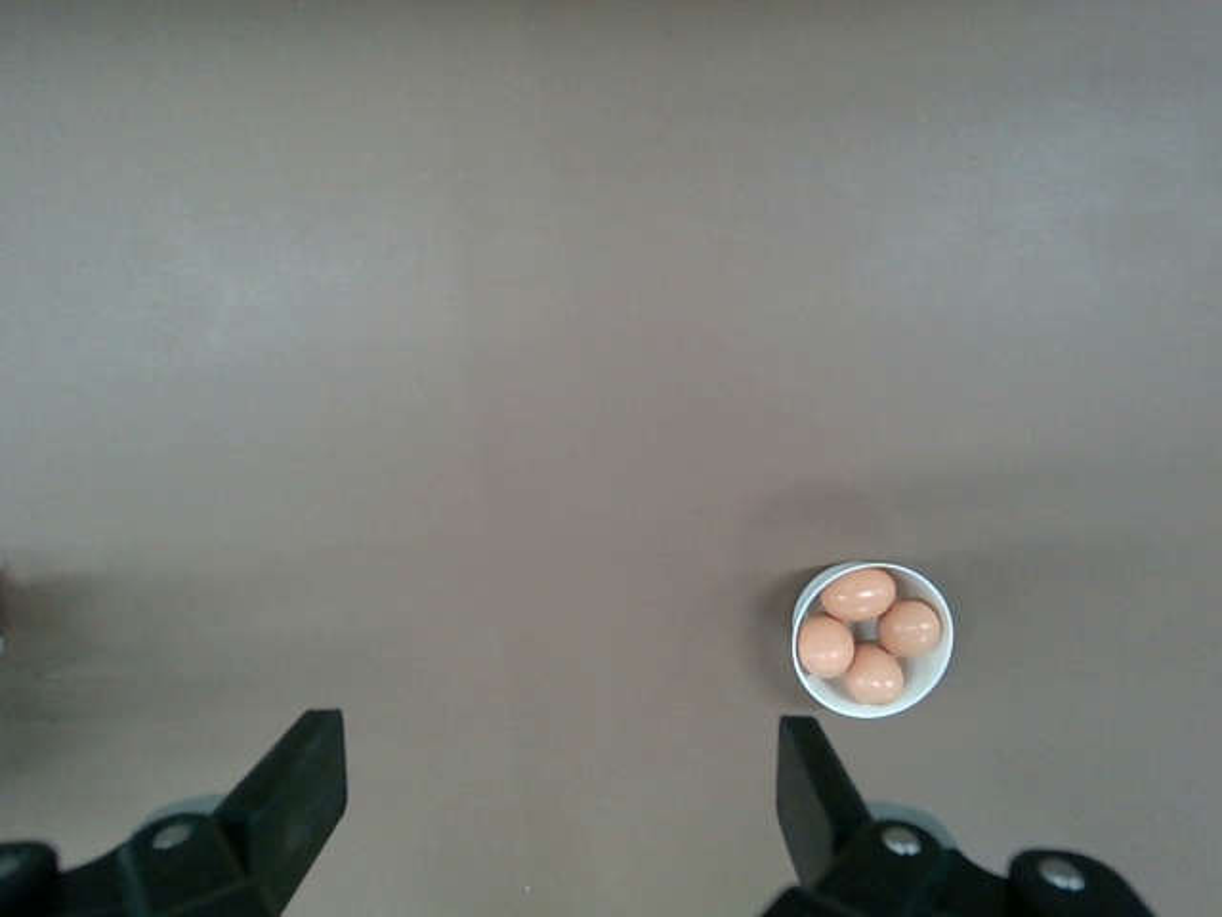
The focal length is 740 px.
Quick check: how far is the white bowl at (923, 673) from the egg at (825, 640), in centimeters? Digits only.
8.2
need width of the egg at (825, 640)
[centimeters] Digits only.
3.9
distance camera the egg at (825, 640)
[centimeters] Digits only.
52.9
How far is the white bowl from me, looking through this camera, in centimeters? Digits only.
54.3
